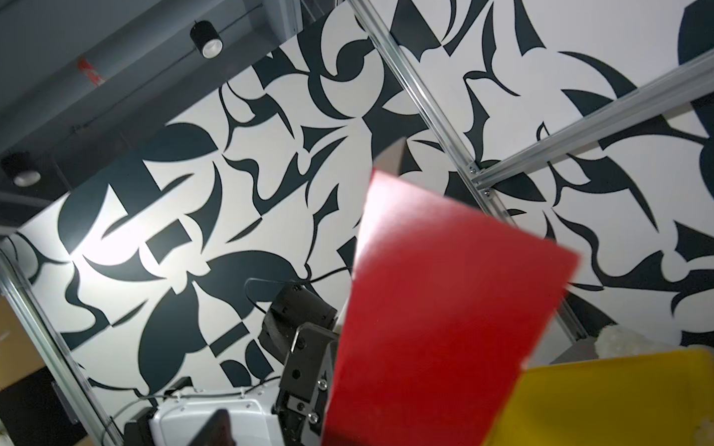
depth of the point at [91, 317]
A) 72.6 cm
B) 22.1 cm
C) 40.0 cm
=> A) 72.6 cm
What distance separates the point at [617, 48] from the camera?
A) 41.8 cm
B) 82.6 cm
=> A) 41.8 cm
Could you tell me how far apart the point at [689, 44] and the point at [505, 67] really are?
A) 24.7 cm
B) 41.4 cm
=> A) 24.7 cm
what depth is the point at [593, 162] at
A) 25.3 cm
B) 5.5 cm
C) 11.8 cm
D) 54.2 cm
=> D) 54.2 cm
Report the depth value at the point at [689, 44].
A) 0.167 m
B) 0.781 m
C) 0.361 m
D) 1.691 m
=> C) 0.361 m
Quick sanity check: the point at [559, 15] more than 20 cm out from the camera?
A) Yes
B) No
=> A) Yes
